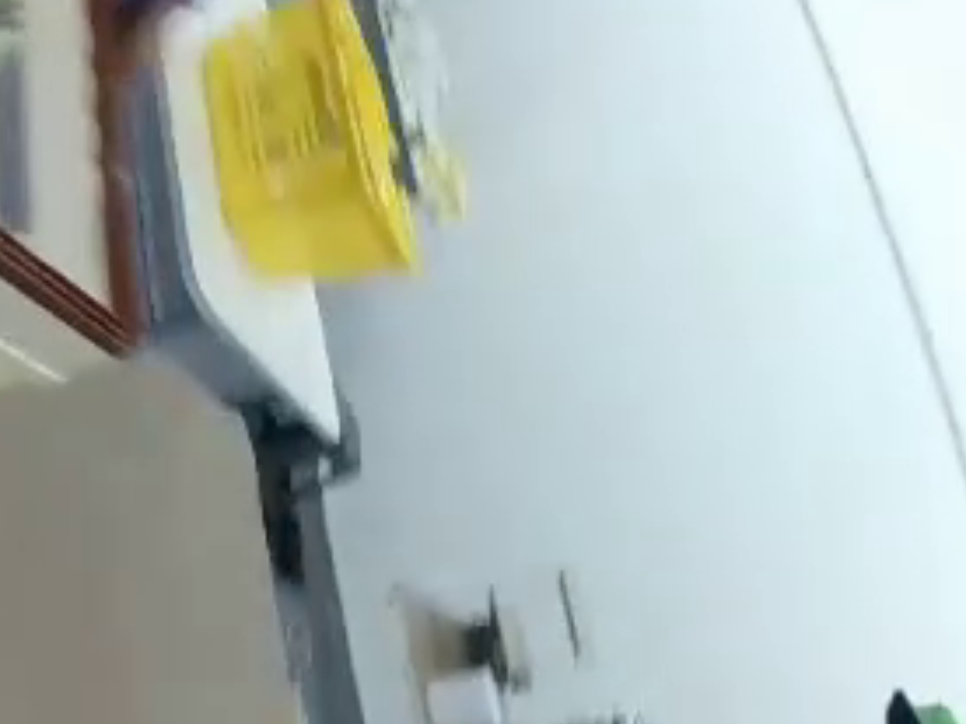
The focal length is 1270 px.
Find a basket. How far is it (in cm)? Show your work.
Location: (299, 103)
Opposite edges: (273, 14), (333, 277)
Apparent span = √((333 − 273)² + (277 − 14)²) = 270 px
Actual span ≈ 34.6 cm
Distance from the camera = focal length × actual span / apparent span = 1270 × 34.6 / 270 = 162.7 cm
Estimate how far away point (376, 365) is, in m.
4.644
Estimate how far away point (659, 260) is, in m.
4.392
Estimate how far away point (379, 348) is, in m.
4.647
